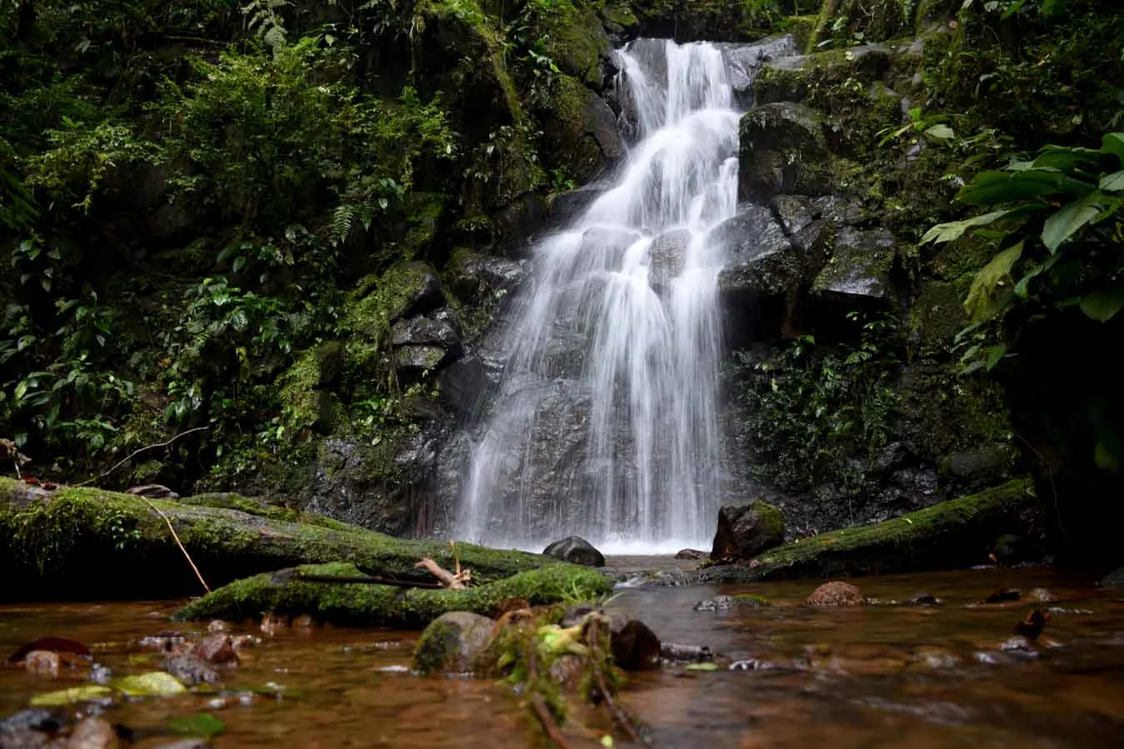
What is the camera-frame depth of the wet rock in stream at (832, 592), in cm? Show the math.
Edges: (807, 597), (864, 597)
True size across the view ≈ 27.6 cm
Size in pixels = 864 − 807 = 57 px
Focal length ≈ 720 px
Depth = focal length × true size / size in pixels = 720 × 27.6 / 57 = 348.6 cm
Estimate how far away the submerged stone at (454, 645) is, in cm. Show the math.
Edges: (417, 641), (492, 641)
True size across the view ≈ 23.2 cm
Size in pixels = 492 − 417 = 75 px
Depth = focal length × true size / size in pixels = 720 × 23.2 / 75 = 222.7 cm
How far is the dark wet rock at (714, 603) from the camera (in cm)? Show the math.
Edges: (693, 606), (735, 601)
True size across the view ≈ 20.4 cm
Size in pixels = √((735 − 693)² + (606 − 601)²) = 42 px
Depth = focal length × true size / size in pixels = 720 × 20.4 / 42 = 349.7 cm
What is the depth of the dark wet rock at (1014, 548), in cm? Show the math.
Edges: (989, 551), (1038, 551)
True size across the view ≈ 33.7 cm
Size in pixels = 1038 − 989 = 49 px
Depth = focal length × true size / size in pixels = 720 × 33.7 / 49 = 495.2 cm
